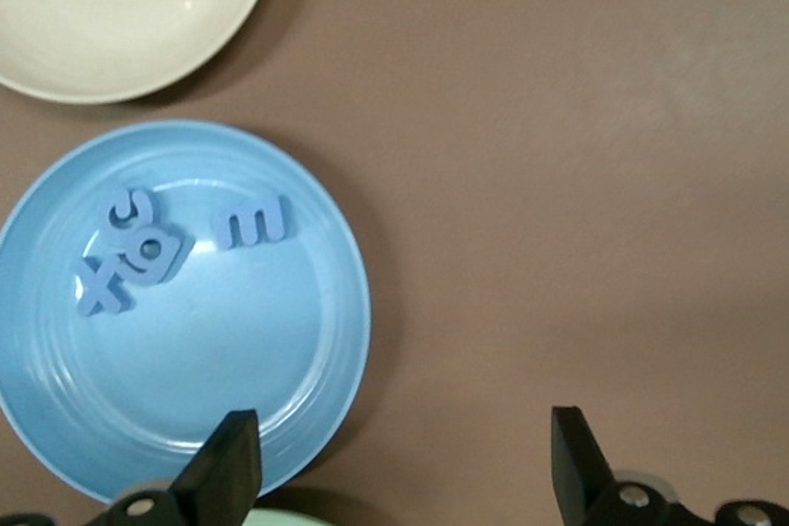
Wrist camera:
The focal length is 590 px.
fingertip-to-blue plate at (199,367) lateral offset = Left: 120 mm
the blue letters at (138,253) horizontal side vs hand = Left
the blue letters at (138,253) vert. offset from the gripper's centerline, wrist cam = Up: 20 mm
